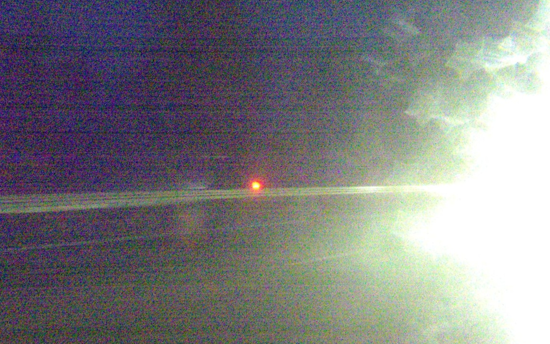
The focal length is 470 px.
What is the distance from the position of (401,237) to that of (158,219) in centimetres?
636

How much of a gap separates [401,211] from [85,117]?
203 ft

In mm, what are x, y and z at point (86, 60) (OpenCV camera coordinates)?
(-27784, -15770, 68024)

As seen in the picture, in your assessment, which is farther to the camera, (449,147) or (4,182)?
(449,147)

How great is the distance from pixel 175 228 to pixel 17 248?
3543mm

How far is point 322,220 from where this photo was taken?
1282 centimetres

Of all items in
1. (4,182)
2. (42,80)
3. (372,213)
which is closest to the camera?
(4,182)

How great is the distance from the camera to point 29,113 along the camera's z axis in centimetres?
4885

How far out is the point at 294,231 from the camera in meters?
10.4

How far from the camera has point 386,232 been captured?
10587mm

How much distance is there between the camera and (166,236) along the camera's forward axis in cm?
969

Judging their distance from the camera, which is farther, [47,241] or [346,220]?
[346,220]

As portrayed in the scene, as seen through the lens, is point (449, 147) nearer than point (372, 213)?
No

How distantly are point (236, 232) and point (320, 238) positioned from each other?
1.88 meters

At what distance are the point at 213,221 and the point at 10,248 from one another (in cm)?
506

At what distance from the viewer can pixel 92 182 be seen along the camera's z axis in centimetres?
6763

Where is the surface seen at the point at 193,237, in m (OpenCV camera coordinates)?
(-1.61, 1.26, 9.35)

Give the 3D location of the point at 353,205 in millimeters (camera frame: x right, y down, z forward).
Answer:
(2943, 1224, 17876)

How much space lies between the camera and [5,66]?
14323 millimetres

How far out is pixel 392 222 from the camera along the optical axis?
12.3 m

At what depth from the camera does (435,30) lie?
4.09ft

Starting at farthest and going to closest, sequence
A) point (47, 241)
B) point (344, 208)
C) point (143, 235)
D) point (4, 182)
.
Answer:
1. point (344, 208)
2. point (4, 182)
3. point (143, 235)
4. point (47, 241)

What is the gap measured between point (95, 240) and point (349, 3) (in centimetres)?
856
